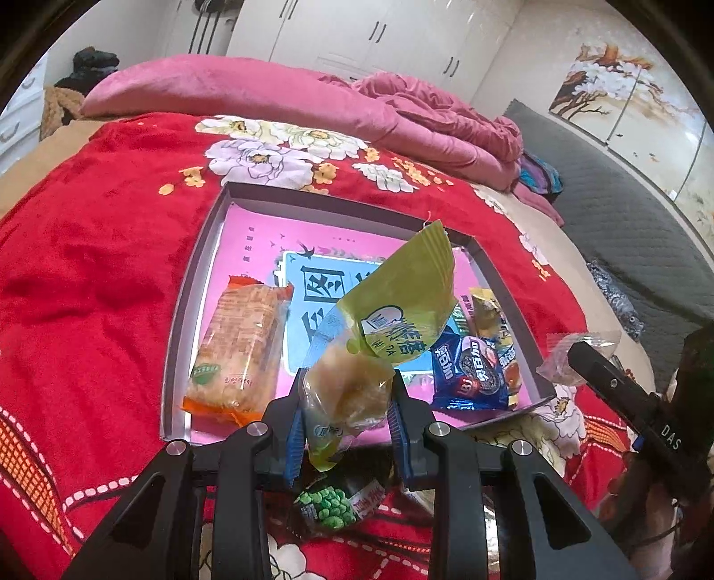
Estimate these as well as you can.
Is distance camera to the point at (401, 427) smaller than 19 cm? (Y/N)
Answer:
Y
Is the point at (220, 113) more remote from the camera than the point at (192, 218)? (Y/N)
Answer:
Y
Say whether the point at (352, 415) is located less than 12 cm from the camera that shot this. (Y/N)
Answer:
Y
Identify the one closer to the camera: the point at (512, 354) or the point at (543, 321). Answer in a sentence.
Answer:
The point at (512, 354) is closer to the camera.
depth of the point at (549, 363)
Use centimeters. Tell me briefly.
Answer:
About 15.6 cm from the camera.
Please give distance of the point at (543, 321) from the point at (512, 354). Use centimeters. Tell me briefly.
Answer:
Looks like 17.3 cm.
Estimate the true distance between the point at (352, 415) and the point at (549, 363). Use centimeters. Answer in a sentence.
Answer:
The distance is about 15.7 cm.
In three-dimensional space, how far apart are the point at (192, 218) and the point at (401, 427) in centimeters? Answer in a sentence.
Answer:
My estimate is 24.0 cm.
